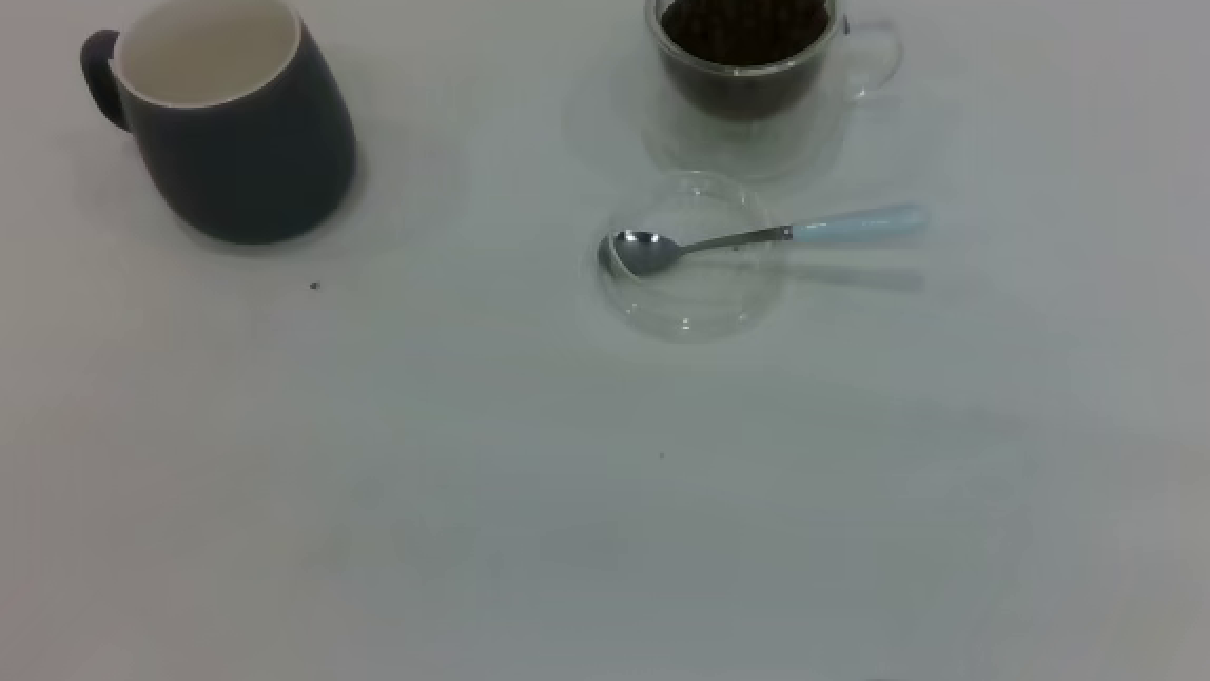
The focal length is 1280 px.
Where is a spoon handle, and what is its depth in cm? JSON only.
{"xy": [888, 222], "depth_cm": 60.2}
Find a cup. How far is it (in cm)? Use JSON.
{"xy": [222, 89], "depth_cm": 54.5}
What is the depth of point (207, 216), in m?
0.59
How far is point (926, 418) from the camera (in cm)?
54.5
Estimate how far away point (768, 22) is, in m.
0.58
